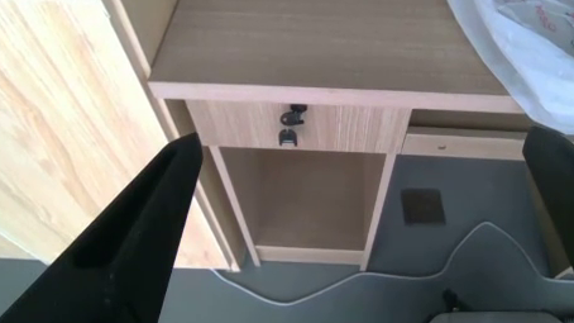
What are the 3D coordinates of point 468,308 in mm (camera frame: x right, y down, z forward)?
(425, 344, 940)

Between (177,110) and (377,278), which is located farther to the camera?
(377,278)

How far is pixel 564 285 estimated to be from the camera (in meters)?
0.954

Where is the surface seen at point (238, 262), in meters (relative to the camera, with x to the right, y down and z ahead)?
(-0.110, 0.235, 0.976)

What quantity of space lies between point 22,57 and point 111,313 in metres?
0.474

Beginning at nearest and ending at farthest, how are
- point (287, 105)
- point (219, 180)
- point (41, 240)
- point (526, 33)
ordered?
point (526, 33) < point (287, 105) < point (219, 180) < point (41, 240)

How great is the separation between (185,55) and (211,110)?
0.233 ft

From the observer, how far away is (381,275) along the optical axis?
100.2cm

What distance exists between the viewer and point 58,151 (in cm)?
60.3

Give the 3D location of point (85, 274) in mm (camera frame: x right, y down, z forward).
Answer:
(-38, 22, 83)

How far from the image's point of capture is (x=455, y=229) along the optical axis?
41.12 inches

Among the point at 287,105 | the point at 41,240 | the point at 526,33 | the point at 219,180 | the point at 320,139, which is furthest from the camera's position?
the point at 41,240

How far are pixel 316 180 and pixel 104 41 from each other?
26.37 inches

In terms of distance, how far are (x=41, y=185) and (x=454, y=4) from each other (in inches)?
25.97

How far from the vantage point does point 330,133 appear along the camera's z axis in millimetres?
544

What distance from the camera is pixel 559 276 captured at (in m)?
0.946

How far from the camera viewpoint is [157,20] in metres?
0.497

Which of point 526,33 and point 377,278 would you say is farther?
point 377,278

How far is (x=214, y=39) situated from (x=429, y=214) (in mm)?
782

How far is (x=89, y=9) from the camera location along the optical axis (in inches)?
15.93

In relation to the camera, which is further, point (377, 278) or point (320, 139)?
point (377, 278)

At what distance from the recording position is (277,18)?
534 mm

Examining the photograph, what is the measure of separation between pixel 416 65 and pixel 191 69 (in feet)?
0.855
